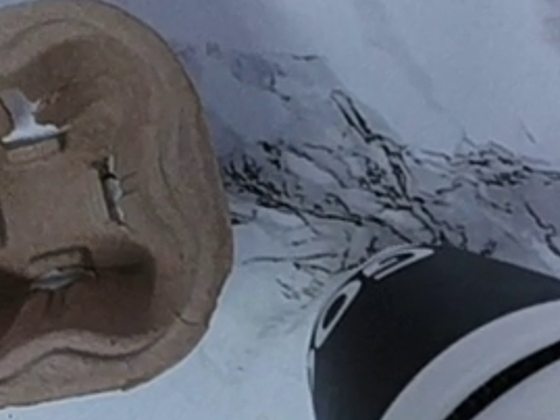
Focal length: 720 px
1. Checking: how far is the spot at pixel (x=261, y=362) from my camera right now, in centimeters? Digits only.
23.2
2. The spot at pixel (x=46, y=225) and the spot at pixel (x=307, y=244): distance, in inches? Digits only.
3.3
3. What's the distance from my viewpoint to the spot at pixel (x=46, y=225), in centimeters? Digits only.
22.2
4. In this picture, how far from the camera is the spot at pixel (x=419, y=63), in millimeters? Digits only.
246
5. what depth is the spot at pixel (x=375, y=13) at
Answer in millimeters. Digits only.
244
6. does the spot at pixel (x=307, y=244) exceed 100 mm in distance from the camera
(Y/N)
Y
